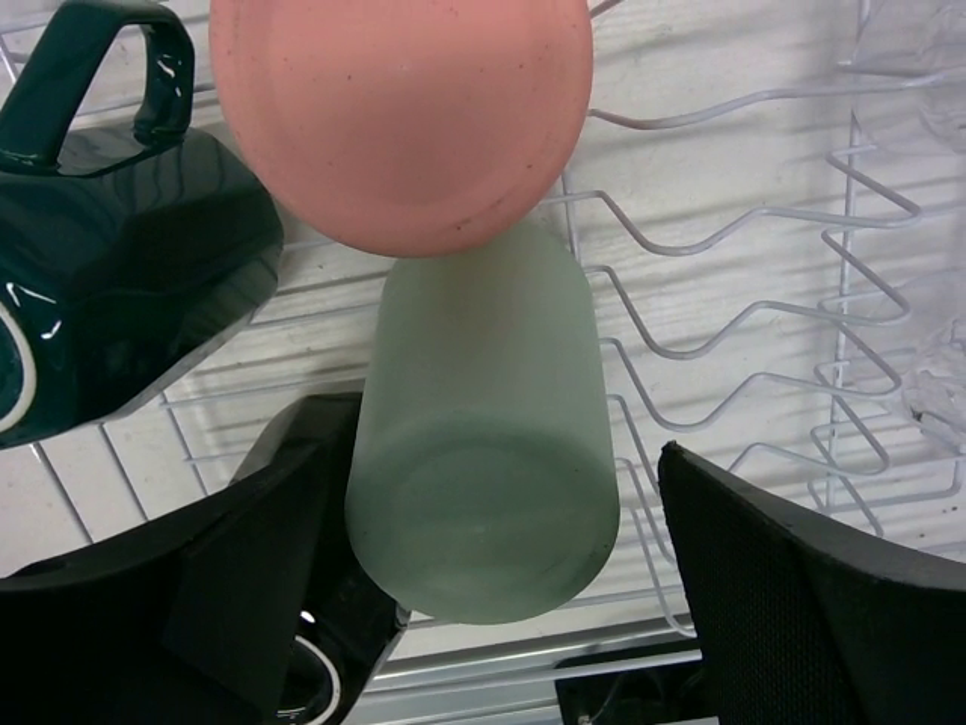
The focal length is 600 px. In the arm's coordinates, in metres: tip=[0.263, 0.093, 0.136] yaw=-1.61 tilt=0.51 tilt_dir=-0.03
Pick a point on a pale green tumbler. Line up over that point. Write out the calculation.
Pale green tumbler: pixel (485, 509)
Going straight down, the gripper lands at: (489, 443)
Error right in the image: about 0.000 m
Error up in the image: about 0.000 m
Image right, in the arm's axes = (cos(yaw), sin(yaw)) = (cos(-1.61), sin(-1.61)) = (-0.039, -0.999)
Image up, in the arm's axes = (-sin(yaw), cos(yaw)) = (0.999, -0.039)
Move = error right * image right + error up * image up = 0.000 * (-0.039, -0.999) + 0.000 * (0.999, -0.039) = (0.000, 0.000) m
New position = tip + move = (0.263, 0.093) + (0.000, 0.000) = (0.263, 0.093) m
Distance to move = sqrt(0.000^2 + 0.000^2) = 0.000 m
Lined up before the move (within 0.02 m)? 0.000 < 0.02, so yes
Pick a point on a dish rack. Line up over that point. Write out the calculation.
Dish rack: pixel (740, 355)
Going straight down, the gripper lands at: (489, 443)
Error right in the image: about 0.117 m
Error up in the image: about -0.023 m, after correcting for the viewing angle (in raw pixels, the point is above the landing spot)
Image right, in the arm's axes = (cos(yaw), sin(yaw)) = (cos(-1.61), sin(-1.61)) = (-0.039, -0.999)
Image up, in the arm's axes = (-sin(yaw), cos(yaw)) = (0.999, -0.039)
Move = error right * image right + error up * image up = 0.117 * (-0.039, -0.999) + (-0.023) * (0.999, -0.039) = (-0.028, -0.116) m
New position = tip + move = (0.263, 0.093) + (-0.028, -0.116) = (0.235, -0.023) m
Distance to move = sqrt((-0.028)^2 + (-0.116)^2) = 0.119 m
Lined up before the move (within 0.02 m)? 0.119 >= 0.02, so no
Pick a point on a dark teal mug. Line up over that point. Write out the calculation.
Dark teal mug: pixel (142, 234)
Going straight down, the gripper lands at: (489, 443)
Error right in the image: about -0.090 m
Error up in the image: about 0.049 m
Image right, in the arm's axes = (cos(yaw), sin(yaw)) = (cos(-1.61), sin(-1.61)) = (-0.039, -0.999)
Image up, in the arm's axes = (-sin(yaw), cos(yaw)) = (0.999, -0.039)
Move = error right * image right + error up * image up = -0.090 * (-0.039, -0.999) + 0.049 * (0.999, -0.039) = (0.052, 0.088) m
New position = tip + move = (0.263, 0.093) + (0.052, 0.088) = (0.315, 0.181) m
Distance to move = sqrt(0.052^2 + 0.088^2) = 0.102 m
Lined up before the move (within 0.02 m)? 0.102 >= 0.02, so no
